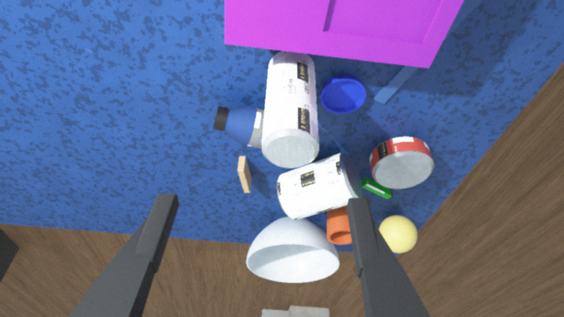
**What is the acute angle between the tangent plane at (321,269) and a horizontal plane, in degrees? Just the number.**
76

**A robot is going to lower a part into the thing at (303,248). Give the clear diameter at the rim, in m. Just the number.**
0.17

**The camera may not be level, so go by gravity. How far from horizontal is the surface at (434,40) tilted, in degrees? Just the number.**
0

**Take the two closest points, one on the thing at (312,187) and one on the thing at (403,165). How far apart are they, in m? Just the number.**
0.02

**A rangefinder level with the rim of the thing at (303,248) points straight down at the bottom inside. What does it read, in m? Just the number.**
0.07

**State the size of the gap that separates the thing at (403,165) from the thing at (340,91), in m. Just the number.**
0.08

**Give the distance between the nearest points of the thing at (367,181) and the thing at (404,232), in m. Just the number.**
0.06

